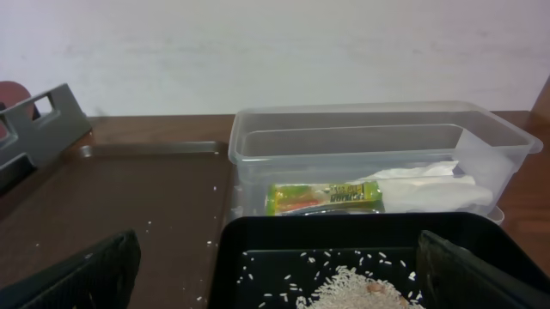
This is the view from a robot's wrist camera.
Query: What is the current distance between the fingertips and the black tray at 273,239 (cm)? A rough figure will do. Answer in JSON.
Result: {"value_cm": 20}
